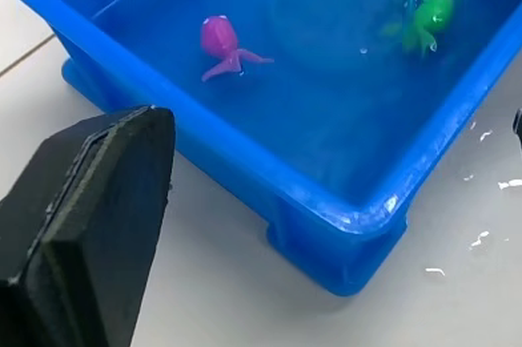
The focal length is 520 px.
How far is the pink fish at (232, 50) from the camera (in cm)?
24.6
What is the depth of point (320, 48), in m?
0.266
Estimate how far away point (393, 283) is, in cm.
22.9
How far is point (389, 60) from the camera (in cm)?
25.8
